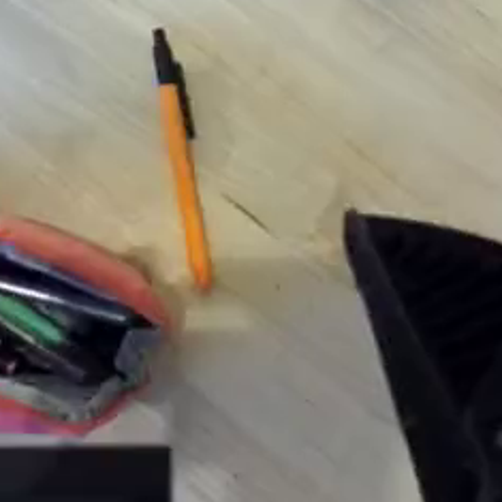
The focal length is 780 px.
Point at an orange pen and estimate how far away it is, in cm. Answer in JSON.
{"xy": [178, 122], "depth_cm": 43.0}
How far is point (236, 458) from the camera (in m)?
0.410
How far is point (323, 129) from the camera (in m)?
0.435
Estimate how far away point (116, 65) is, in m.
0.447
